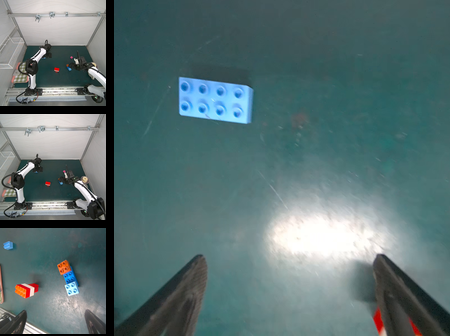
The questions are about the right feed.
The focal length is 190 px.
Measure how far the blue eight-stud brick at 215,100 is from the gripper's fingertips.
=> Around 14.9cm to the blue eight-stud brick at 215,100.
